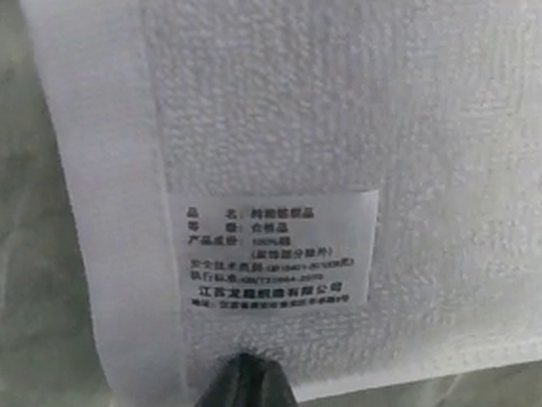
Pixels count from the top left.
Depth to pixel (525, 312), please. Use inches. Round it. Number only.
6
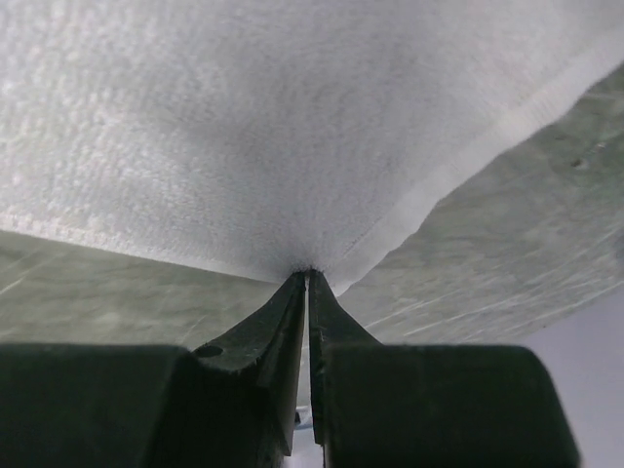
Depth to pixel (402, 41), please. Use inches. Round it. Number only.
3
